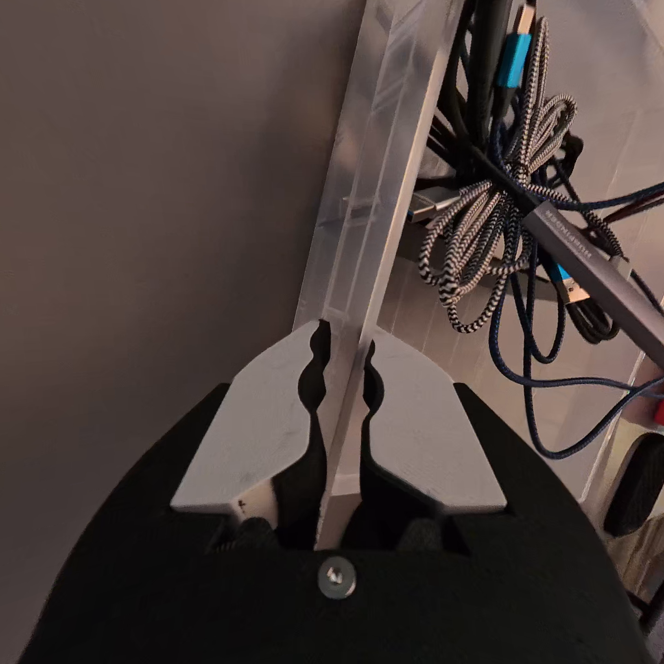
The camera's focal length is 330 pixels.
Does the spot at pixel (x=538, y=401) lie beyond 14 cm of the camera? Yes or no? Yes
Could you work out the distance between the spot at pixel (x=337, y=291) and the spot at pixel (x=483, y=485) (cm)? Around 10.2 cm
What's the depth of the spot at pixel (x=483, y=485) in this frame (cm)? Around 6.4 cm
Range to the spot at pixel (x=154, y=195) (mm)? Around 165 mm
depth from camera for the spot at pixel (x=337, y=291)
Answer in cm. Around 14.9 cm
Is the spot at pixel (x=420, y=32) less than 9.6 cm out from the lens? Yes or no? No
